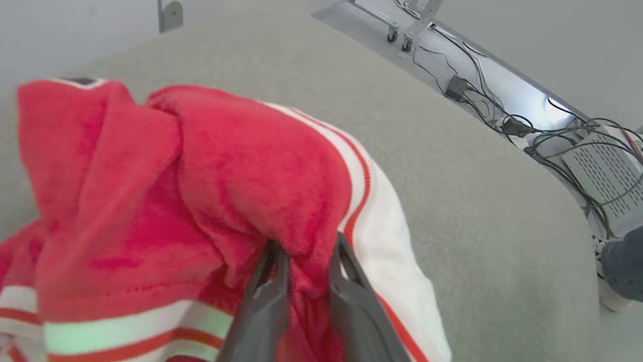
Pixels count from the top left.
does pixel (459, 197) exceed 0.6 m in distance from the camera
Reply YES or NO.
NO
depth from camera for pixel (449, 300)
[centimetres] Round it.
around 23 cm
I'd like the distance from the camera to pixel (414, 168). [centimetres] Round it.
around 30 cm
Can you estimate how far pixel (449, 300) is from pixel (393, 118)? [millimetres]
around 184 mm
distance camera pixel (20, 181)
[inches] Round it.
around 7 in
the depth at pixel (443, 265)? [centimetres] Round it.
around 24 cm
